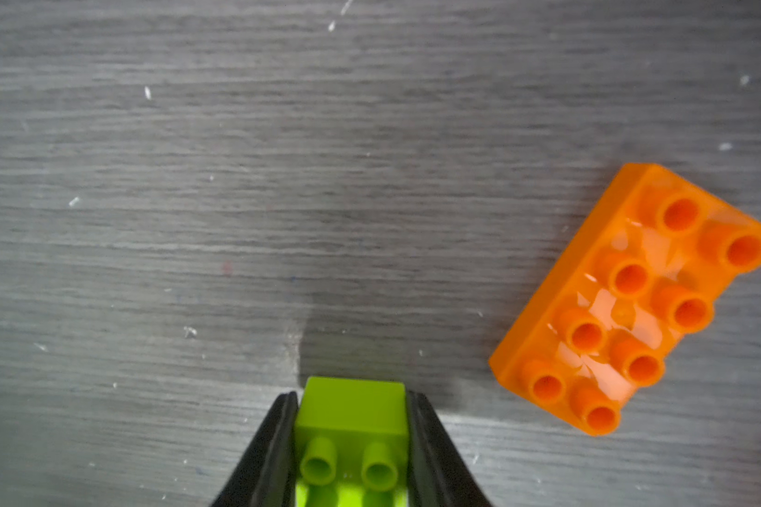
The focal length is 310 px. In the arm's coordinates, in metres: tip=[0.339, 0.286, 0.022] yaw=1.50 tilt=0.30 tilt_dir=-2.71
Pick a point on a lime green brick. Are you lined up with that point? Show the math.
Lime green brick: pixel (351, 413)
Spot straight below the gripper: (363, 408)
Error right in the image: about -0.003 m
Error up in the image: about 0.008 m
Image right, in the arm's axes = (cos(yaw), sin(yaw)) = (cos(1.50), sin(1.50)) = (0.071, 0.997)
Image up, in the arm's axes = (-sin(yaw), cos(yaw)) = (-0.997, 0.071)
Move = error right * image right + error up * image up = -0.003 * (0.071, 0.997) + 0.008 * (-0.997, 0.071) = (-0.008, -0.002) m
Goal = tip + move = (0.339, 0.286) + (-0.008, -0.002) = (0.331, 0.284) m
Length of the move = sqrt((-0.008)^2 + (-0.002)^2) = 0.008 m
Lined up (within 0.02 m)? 0.008 < 0.02, so yes
